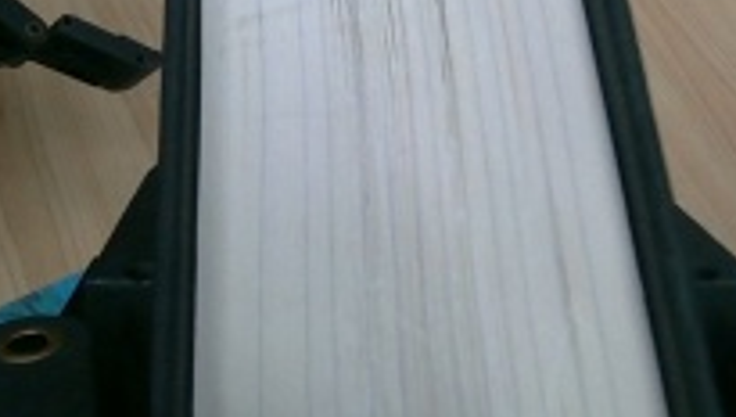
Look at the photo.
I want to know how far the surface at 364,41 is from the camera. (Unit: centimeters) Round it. 8 centimeters
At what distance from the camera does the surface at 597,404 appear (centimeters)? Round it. 7 centimeters
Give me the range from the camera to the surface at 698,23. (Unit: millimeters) 352 millimeters
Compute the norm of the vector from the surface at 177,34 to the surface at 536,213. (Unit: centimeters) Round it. 4 centimeters
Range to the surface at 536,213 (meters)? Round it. 0.08 meters
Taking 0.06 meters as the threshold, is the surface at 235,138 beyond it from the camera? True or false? True
